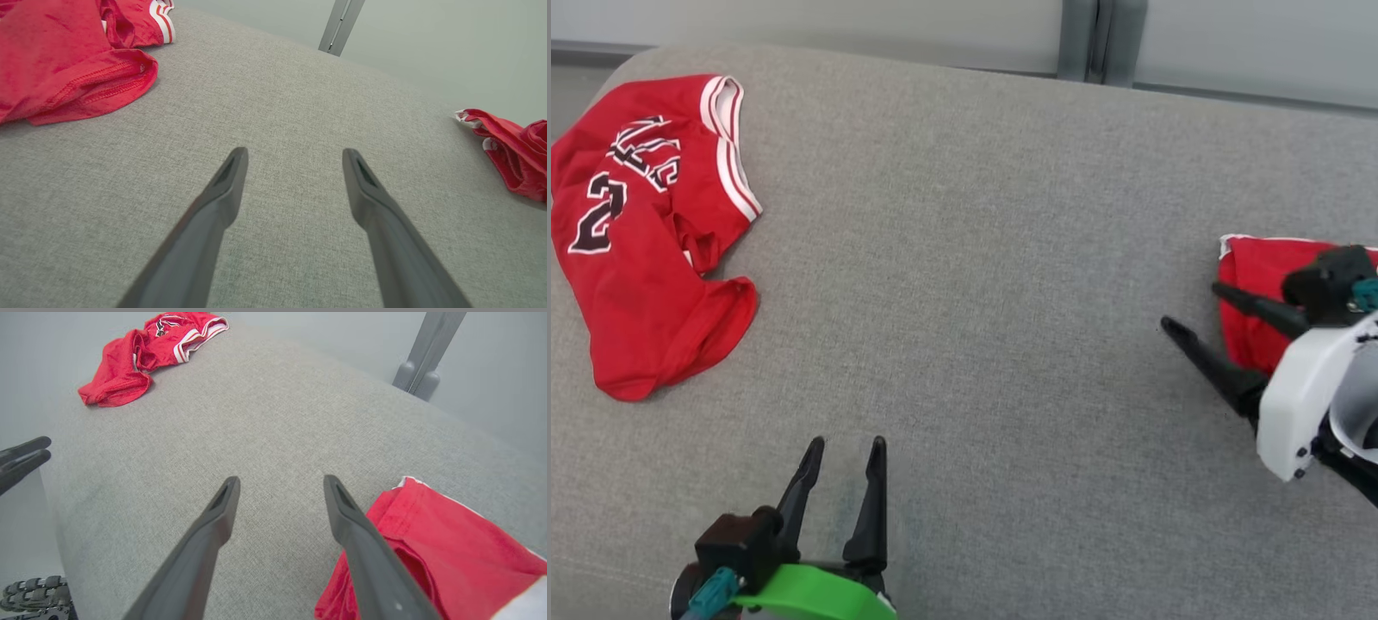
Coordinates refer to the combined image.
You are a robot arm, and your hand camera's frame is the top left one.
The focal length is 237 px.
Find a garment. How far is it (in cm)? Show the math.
Location: (535, 164)
Edge pixels: (521, 195), (537, 121)
Size in the image = √((537 − 521)² + (195 − 121)²) = 76 px
Real size ≈ 8.1 cm
Distance from the camera = focal length × real size / size in the image = 237 × 8.1 / 76 = 25.3 cm
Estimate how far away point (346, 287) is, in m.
0.152
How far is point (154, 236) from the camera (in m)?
0.143
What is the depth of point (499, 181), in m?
0.263
